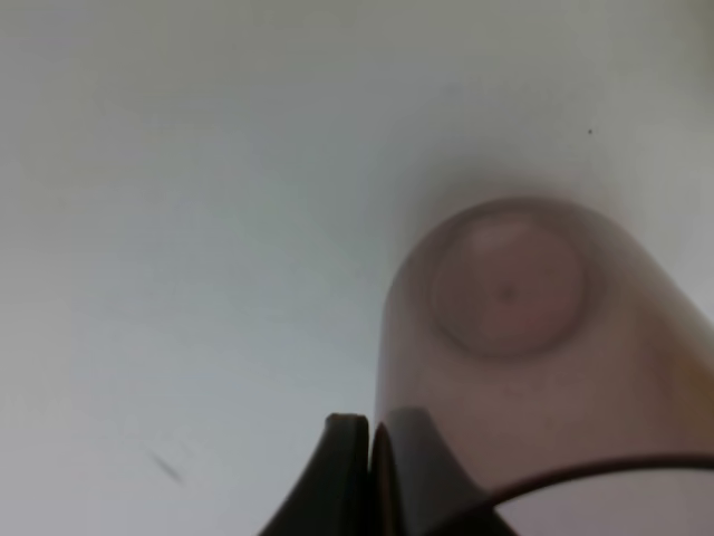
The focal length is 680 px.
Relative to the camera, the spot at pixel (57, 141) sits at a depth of 15.8 centimeters.
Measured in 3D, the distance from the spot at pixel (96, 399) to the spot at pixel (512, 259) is 12.5 centimeters.
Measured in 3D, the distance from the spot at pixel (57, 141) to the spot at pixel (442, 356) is 10.7 centimeters.
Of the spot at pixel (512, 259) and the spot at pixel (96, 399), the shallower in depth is the spot at pixel (512, 259).
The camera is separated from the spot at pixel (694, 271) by 16.8 centimeters.
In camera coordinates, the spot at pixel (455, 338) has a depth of 17.5 centimeters.
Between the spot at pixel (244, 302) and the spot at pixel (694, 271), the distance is 11.3 centimeters.
